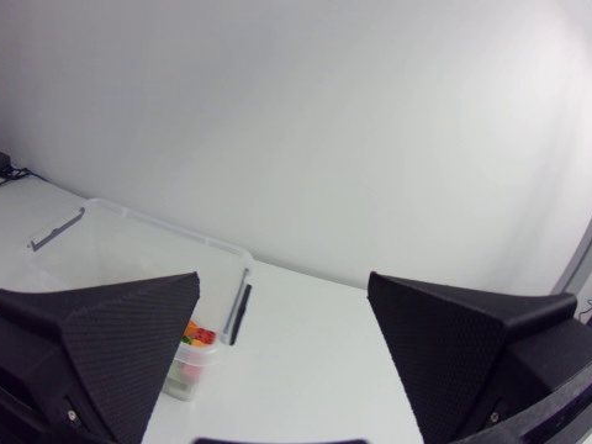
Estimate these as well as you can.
| 3D distance between the spot at column 297, row 375 and the spot at column 175, row 408 | 0.205 metres |
| the spot at column 514, row 320 camera distance | 0.040 metres |
| further back: the spot at column 297, row 375 or the spot at column 323, row 102 | The spot at column 323, row 102 |
| the spot at column 162, row 68 z distance from camera | 0.501 metres |
| the spot at column 453, row 211 depth from viewpoint | 0.606 metres |
| camera depth of the spot at column 329, row 35 | 0.463 metres |
| 3D dist the spot at column 453, row 211 to the spot at column 329, row 35 | 0.487 metres |
